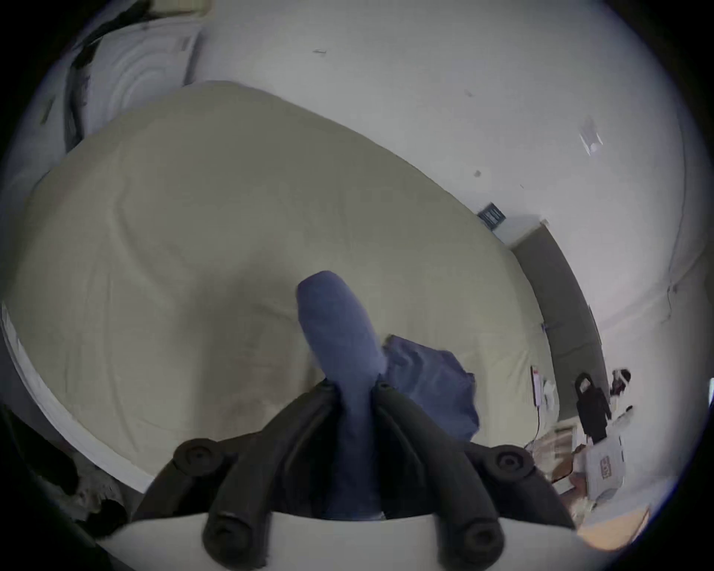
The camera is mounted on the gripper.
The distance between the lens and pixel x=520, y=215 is 104.4 cm.
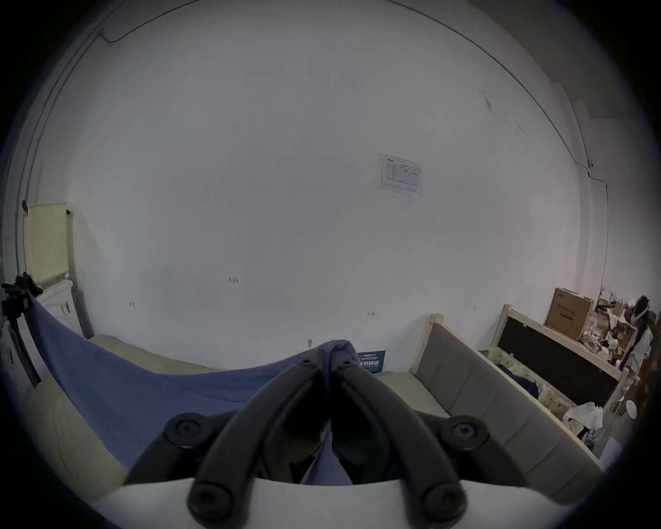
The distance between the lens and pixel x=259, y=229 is 71.8 cm.
